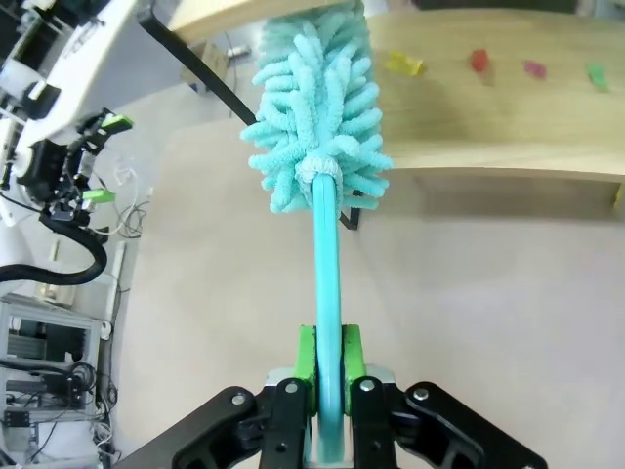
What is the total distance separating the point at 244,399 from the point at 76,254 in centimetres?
259.0

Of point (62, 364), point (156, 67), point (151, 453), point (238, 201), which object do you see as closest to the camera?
point (151, 453)

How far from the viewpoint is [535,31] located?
0.847ft

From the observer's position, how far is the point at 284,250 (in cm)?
48.6

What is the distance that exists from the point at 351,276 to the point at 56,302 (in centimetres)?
237.1

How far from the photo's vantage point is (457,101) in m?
0.275

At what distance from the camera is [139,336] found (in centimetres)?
55.6

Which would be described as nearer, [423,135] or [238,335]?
[423,135]

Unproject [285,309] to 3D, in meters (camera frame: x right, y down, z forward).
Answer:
(-0.032, 0.089, 0.463)

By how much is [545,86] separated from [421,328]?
0.294 metres

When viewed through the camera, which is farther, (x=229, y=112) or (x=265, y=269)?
(x=229, y=112)

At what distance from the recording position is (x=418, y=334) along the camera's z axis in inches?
15.40

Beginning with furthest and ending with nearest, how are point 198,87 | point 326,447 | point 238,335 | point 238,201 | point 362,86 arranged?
point 198,87, point 238,201, point 238,335, point 362,86, point 326,447

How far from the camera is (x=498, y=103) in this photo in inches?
10.21

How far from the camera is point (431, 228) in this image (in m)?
0.417

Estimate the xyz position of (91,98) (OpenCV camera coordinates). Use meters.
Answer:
(-0.801, -0.529, 1.041)

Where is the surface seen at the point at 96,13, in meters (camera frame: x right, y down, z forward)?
(-1.059, -1.136, 1.244)

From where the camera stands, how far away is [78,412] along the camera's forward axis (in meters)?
1.511

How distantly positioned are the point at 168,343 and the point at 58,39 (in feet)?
20.845

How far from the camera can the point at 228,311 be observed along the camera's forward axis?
0.497 metres

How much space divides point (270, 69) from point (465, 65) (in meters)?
0.227

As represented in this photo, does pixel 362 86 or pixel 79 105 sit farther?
pixel 79 105

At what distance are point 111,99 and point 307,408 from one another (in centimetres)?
321.1
